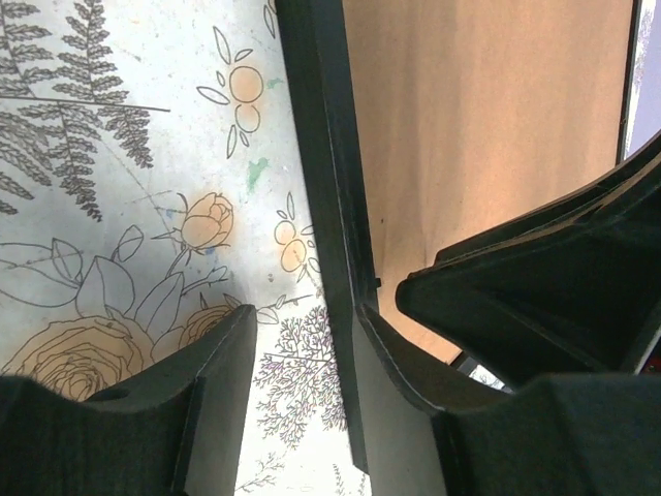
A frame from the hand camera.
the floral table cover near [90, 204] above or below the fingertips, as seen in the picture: Above
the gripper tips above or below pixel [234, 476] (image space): Above
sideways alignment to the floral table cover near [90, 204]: Left: 0.052 meters
